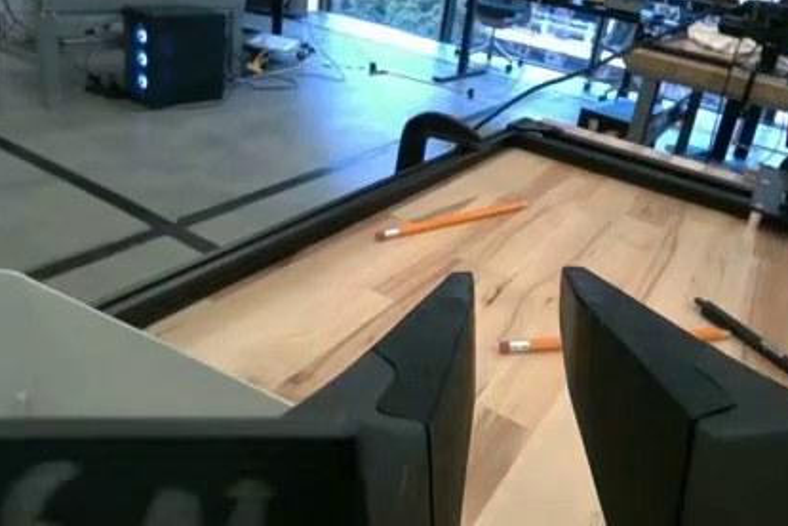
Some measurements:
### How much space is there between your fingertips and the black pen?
42.6 cm

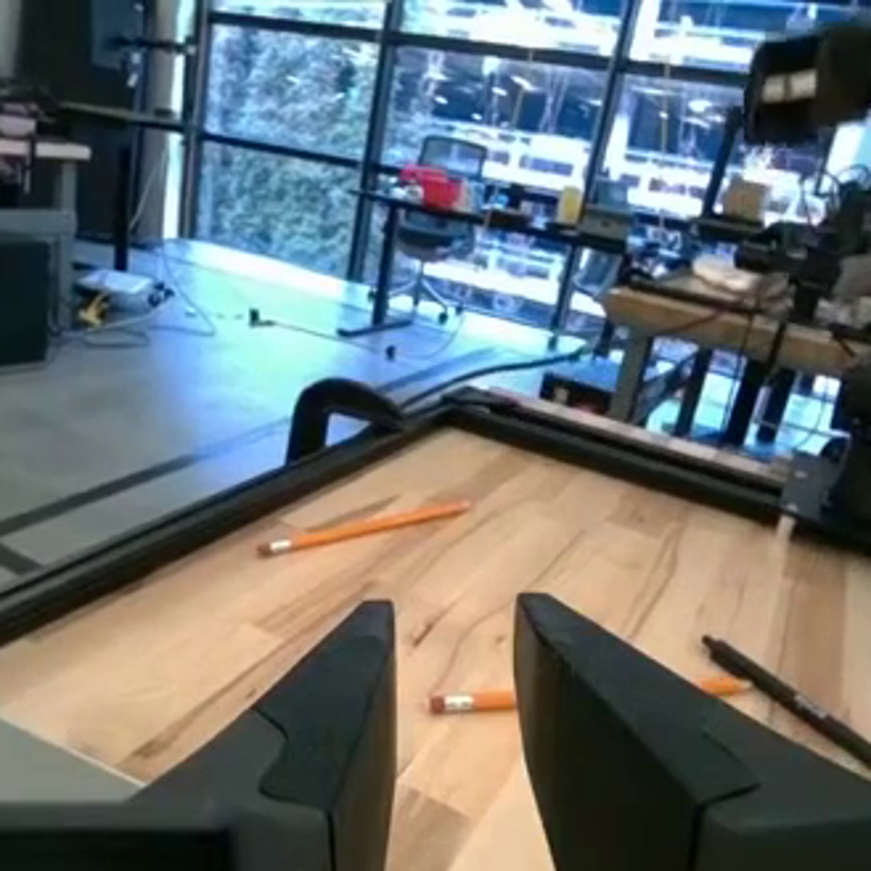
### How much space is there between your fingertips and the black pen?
42.4 cm

